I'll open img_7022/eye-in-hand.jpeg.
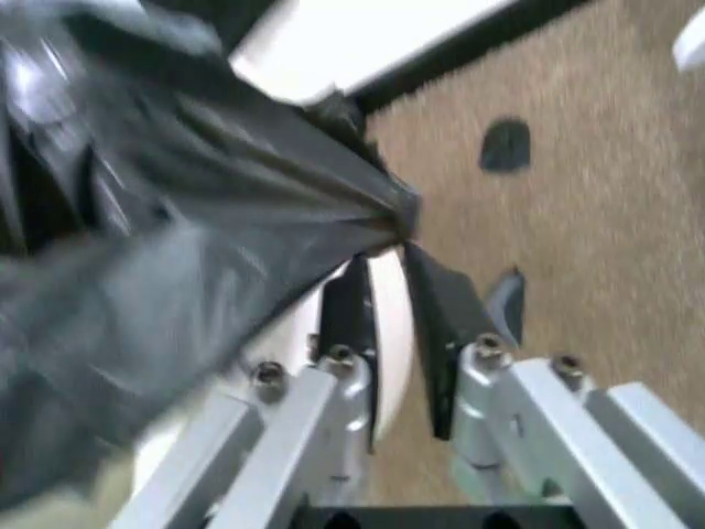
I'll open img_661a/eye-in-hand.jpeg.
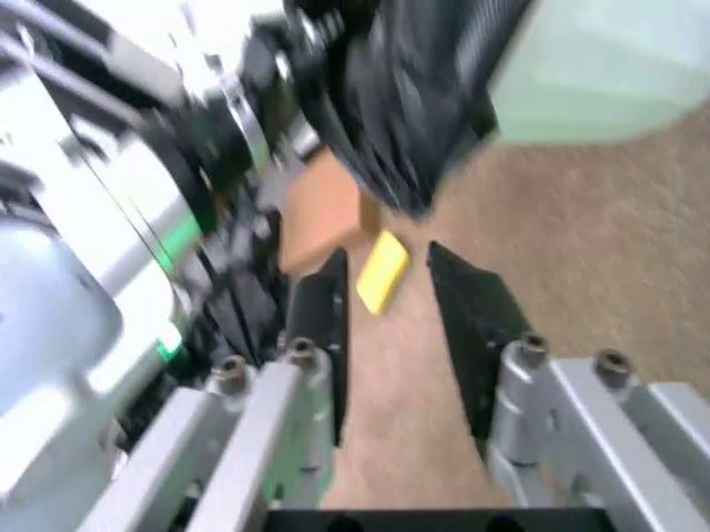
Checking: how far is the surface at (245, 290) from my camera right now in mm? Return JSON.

{"estimate_mm": 957}

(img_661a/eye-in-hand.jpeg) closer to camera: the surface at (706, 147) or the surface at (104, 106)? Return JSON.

{"estimate": "surface at (706, 147)"}

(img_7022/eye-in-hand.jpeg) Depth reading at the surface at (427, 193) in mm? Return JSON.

{"estimate_mm": 522}

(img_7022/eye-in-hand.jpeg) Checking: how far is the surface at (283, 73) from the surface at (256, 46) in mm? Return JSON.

{"estimate_mm": 52}

